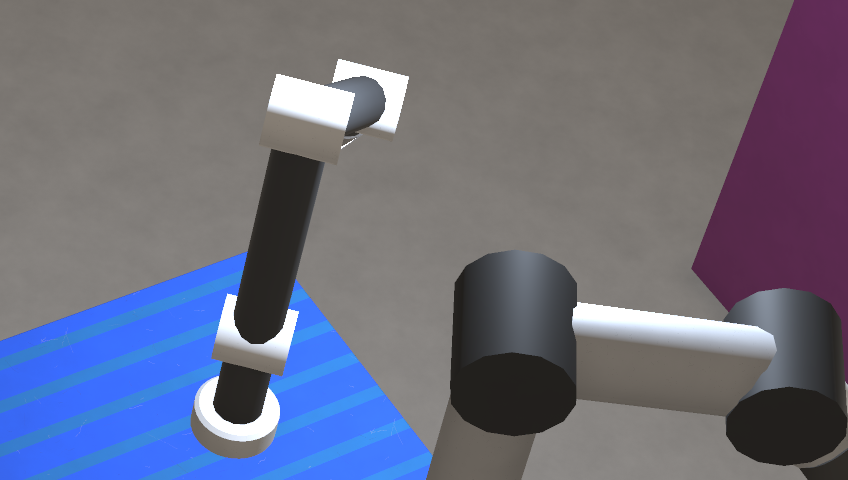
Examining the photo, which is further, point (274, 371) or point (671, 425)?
point (671, 425)

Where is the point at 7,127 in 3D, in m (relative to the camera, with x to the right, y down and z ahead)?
(-0.564, -0.152, 4.403)

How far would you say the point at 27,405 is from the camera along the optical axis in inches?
123.88

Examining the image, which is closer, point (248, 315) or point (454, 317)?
point (454, 317)

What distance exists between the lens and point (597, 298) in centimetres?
440.5

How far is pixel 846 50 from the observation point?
4.049 meters

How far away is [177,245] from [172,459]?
47.34 inches

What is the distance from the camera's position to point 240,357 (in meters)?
3.056

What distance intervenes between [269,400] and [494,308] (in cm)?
60.8

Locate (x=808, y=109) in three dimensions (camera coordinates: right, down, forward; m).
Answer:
(0.490, -0.166, 4.149)

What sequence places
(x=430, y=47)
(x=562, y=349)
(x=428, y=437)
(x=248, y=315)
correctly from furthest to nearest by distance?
(x=430, y=47)
(x=428, y=437)
(x=248, y=315)
(x=562, y=349)

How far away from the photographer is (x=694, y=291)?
445.0cm

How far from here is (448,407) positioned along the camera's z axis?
2.693m

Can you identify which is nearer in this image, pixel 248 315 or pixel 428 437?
pixel 248 315

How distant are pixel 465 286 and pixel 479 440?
13.2 centimetres

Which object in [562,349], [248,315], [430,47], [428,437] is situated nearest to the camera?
[562,349]

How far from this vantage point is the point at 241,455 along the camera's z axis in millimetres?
3145

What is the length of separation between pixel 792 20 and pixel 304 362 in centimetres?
112.0

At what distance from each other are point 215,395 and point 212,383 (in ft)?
0.101

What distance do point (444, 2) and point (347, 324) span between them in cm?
66.3

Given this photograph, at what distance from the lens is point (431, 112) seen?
4585 millimetres

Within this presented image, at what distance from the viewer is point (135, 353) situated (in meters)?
3.218

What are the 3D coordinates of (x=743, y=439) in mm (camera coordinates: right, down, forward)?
(269, 168, 2743)
